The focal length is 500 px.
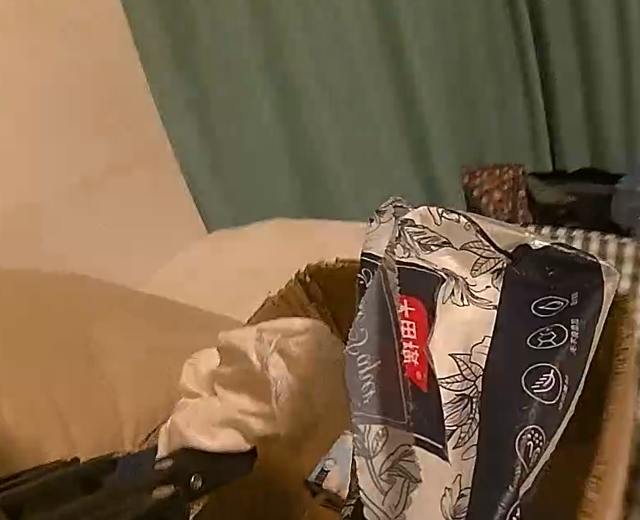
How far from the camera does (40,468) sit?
0.173 meters

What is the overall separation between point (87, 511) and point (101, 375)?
10.68 inches

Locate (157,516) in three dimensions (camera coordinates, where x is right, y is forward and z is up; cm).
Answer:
(-4.6, 11.5, -6.2)

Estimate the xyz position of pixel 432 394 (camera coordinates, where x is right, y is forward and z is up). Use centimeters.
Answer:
(2.1, 9.1, -2.5)

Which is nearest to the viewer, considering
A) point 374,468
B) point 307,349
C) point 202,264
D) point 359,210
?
point 374,468

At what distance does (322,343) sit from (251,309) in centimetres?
44.1

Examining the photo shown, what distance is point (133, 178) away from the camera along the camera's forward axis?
73.7 centimetres

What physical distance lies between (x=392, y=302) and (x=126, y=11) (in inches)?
33.50

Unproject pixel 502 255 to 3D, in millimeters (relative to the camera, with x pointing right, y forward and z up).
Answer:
(38, 101, 2)

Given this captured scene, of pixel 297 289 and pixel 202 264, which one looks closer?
pixel 297 289

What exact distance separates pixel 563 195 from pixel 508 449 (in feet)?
6.406

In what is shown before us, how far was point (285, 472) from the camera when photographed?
33.1cm

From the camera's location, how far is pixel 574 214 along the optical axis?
165.1 centimetres

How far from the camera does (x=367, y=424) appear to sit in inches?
3.76

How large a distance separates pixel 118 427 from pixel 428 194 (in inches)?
48.28

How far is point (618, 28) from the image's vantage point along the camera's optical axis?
1573mm

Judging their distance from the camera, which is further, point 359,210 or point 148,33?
point 359,210

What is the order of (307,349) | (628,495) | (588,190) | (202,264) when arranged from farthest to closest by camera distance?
(588,190) > (202,264) > (628,495) > (307,349)

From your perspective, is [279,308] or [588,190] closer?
[279,308]

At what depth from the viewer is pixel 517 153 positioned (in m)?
1.967

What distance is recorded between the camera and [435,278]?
0.100 metres

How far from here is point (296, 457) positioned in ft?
1.116

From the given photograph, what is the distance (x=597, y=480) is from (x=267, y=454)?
0.751ft
